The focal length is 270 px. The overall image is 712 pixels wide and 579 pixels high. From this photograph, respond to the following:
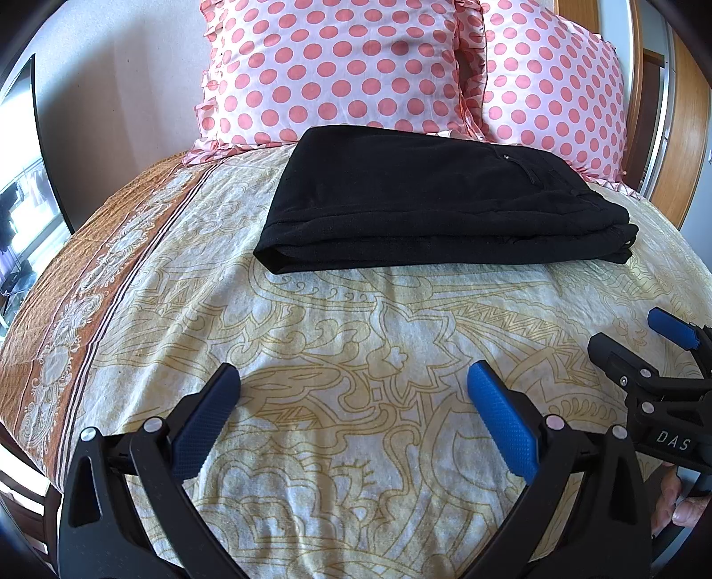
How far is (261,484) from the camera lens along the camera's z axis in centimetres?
8.2

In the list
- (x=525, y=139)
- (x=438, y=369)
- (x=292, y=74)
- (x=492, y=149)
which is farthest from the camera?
(x=525, y=139)

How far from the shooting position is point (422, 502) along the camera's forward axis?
78 mm

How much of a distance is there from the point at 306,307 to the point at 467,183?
0.17 metres

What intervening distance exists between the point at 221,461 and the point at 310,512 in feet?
0.14

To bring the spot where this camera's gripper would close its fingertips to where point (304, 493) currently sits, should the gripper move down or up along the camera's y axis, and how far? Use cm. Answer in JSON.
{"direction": "down", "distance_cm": 4.0}

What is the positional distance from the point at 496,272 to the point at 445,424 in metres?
0.11

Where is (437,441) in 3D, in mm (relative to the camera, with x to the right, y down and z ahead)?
(33, 60, 95)

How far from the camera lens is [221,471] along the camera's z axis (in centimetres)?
8.3

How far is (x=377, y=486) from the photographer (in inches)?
3.29

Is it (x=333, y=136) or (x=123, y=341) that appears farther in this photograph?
(x=333, y=136)

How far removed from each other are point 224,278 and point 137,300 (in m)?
0.07

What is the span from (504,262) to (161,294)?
23.0 cm

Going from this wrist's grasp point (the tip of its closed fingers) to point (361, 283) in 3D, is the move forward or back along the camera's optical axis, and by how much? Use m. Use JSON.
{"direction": "forward", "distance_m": 0.027}

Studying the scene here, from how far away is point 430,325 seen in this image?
0.446ft

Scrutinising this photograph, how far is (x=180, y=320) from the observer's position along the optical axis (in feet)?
0.45

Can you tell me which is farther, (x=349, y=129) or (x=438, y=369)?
(x=349, y=129)

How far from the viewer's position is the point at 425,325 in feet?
0.45

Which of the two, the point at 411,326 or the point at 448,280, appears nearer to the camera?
the point at 411,326

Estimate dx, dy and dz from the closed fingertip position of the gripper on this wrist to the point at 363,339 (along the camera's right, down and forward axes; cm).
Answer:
(0.4, -1.2, 0.1)

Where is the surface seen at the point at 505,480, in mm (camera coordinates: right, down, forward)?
(61, 77, 79)

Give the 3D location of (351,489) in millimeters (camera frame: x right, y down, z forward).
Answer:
(-2, 73, 82)

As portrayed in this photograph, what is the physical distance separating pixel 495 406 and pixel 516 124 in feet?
1.59

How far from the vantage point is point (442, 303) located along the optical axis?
146 millimetres

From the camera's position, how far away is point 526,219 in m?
0.15

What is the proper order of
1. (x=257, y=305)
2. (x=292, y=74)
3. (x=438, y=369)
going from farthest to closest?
(x=292, y=74)
(x=257, y=305)
(x=438, y=369)

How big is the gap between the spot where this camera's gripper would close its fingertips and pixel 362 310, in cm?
2.9
